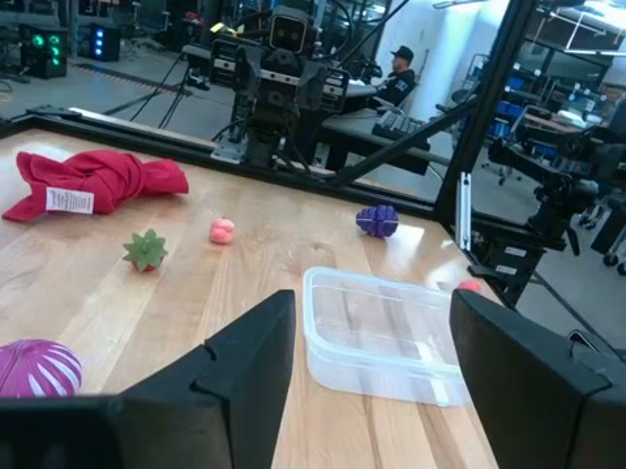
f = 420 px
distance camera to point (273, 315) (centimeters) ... 8.9
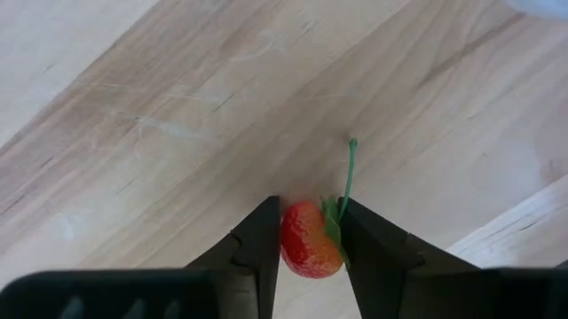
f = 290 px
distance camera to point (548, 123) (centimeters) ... 10.6
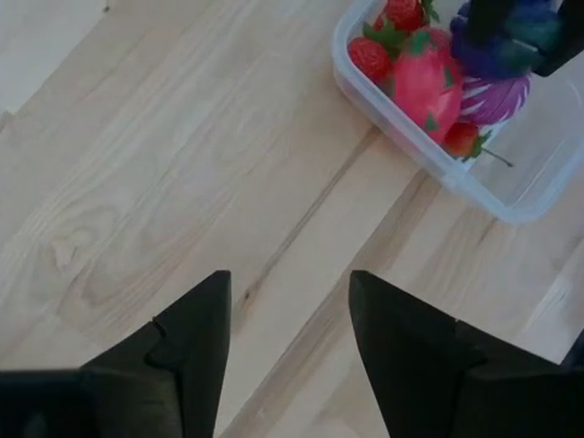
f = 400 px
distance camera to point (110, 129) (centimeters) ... 24.7
